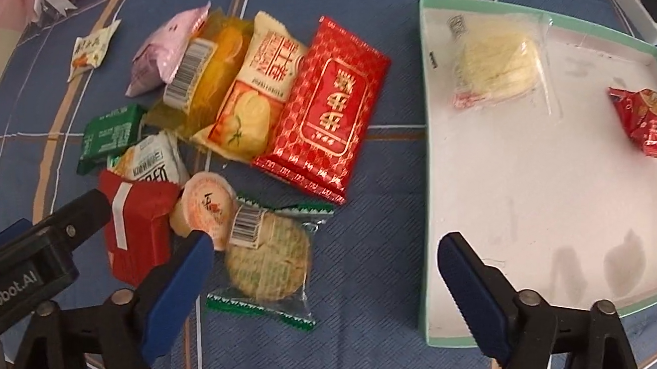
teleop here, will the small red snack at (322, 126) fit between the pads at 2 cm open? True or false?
false
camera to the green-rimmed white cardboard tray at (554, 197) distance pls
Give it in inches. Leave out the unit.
6.4
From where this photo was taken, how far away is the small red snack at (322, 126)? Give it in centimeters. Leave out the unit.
18.3
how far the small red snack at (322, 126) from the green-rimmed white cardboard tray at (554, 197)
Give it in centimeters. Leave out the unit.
16.6
